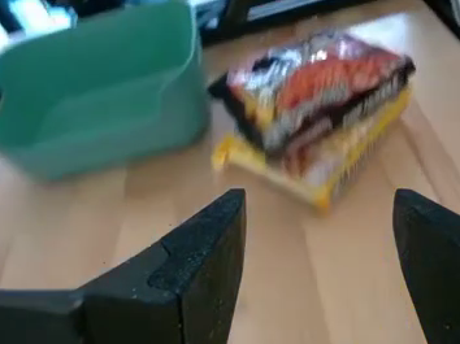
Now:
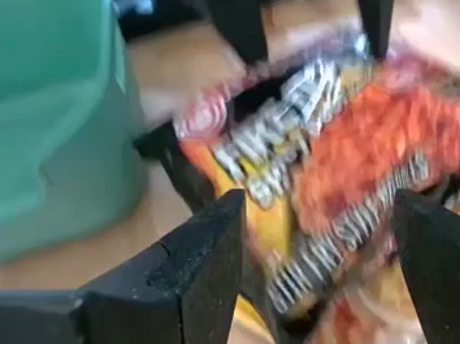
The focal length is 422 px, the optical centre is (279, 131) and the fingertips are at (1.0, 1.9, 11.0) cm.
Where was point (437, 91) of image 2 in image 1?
[357, 53]
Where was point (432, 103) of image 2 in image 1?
[352, 59]
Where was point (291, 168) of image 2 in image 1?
[277, 90]
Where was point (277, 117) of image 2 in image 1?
[277, 69]
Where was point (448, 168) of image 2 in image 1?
[357, 89]
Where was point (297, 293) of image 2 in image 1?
[274, 141]
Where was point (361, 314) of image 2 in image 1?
[308, 153]
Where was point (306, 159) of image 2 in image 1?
[283, 86]
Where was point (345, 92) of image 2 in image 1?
[310, 56]
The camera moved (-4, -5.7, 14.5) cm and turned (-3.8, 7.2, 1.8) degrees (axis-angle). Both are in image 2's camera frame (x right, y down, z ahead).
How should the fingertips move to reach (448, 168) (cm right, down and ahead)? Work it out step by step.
Same point in image 1: (357, 89)
Lens distortion: small
Without the rotation = (357, 89) rotated by (3.8, -7.2, -1.8) degrees = (302, 60)
Shift in x = 302 - 448 = -146 px
Pixels from centre = 302 - 279 = 23 px
Depth = (focal length * move right - pixels from centre * move ahead) / shift = (422 * (-4) - 23 * 14.5) / (-146) = (-1688 - 333.5) / (-146) = -2021.5 / (-146) = 13.8 cm
Right of the camera = (x - centre x) * depth / focal length = (448 - 279) * 13.8 / 422 = 5.5 cm
Down from the camera = (y - centre y) * depth / focal length = (168 - 131) * 13.8 / 422 = 1.2 cm
Offset = (right, down, depth) - fingertips = (5.5, 1.2, 13.8) - (1.0, 1.9, 11.0) = (4.5, -0.7, 2.8) cm
Is that point where the fingertips would close? no
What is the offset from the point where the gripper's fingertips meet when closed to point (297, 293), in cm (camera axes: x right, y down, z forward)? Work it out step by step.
Same point in image 1: (274, 141)
Lens distortion: small
Without the rotation = (274, 141) rotated by (3.8, -7.2, -1.8) degrees = (220, 114)
Shift in y = 114 - 293 = -179 px
Pixels from centre = 114 - 131 = -17 px
Depth = (focal length * move down - pixels from centre * move ahead) / shift = (422 * (-5.7) - (-17) * 14.5) / (-179) = (-2405.4 - (-246.5)) / (-179) = -2158.9 / (-179) = 12.1 cm
Right of the camera = (x - centre x) * depth / focal length = (297 - 279) * 12.1 / 422 = 0.5 cm
Down from the camera = (y - centre y) * depth / focal length = (293 - 131) * 12.1 / 422 = 4.6 cm
Offset = (right, down, depth) - fingertips = (0.5, 4.6, 12.1) - (1.0, 1.9, 11.0) = (-0.5, 2.7, 1.1) cm
Is that point where the fingertips would close? no
